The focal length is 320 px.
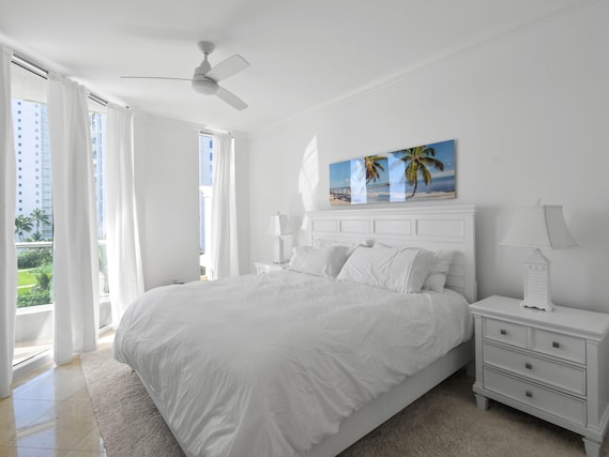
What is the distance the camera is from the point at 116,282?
382 cm

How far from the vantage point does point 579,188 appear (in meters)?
2.24

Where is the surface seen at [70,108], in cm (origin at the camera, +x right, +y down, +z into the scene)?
(-230, -117, 310)

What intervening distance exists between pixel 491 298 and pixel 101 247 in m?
4.20

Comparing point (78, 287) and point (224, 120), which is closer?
point (78, 287)

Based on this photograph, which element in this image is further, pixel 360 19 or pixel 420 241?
pixel 420 241

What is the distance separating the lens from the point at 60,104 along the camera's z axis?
9.87 feet

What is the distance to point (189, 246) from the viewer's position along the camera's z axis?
4.80m

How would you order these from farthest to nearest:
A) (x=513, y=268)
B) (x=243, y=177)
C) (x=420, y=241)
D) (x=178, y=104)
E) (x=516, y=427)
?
(x=243, y=177) > (x=178, y=104) > (x=420, y=241) > (x=513, y=268) > (x=516, y=427)

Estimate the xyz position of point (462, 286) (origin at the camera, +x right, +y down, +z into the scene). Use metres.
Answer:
(1.32, 0.48, 2.72)

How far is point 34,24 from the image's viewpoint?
230cm

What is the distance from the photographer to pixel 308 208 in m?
4.35

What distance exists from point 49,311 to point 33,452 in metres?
1.82

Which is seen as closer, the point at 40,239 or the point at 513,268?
the point at 513,268

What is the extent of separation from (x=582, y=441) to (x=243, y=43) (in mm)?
3521

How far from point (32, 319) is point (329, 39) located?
3845mm

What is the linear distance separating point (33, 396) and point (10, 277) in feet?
3.08

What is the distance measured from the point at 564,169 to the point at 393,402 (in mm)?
1977

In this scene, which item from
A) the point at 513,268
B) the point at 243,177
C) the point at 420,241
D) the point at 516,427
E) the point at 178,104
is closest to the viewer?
the point at 516,427

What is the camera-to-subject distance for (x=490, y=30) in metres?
2.52

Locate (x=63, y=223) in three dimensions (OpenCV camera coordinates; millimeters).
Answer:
(-2304, -51, 3032)

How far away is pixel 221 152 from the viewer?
5035 millimetres

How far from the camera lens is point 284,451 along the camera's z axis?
128 centimetres
